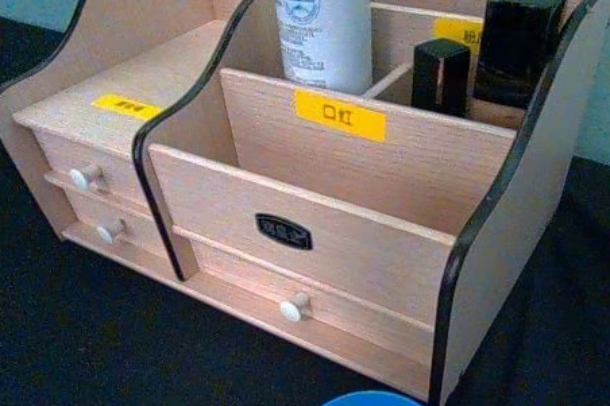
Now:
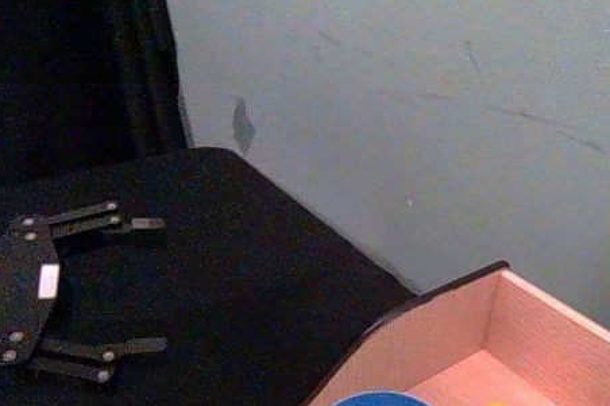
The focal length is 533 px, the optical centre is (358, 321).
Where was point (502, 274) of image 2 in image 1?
out of view
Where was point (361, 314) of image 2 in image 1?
hidden
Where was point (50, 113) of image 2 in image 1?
out of view
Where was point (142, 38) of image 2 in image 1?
out of view
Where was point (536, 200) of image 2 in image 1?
out of view
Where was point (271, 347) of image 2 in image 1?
hidden
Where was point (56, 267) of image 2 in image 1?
out of view
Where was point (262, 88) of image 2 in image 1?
out of view
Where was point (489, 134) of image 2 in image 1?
out of view
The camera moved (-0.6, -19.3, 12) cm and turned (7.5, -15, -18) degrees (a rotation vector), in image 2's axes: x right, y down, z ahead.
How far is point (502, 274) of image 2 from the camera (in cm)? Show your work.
In image 1: out of view, so can't triangulate
Depth ≈ 27.2 cm
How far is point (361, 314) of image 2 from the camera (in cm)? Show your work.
In image 1: hidden, so can't triangulate
Depth ≈ 46.5 cm
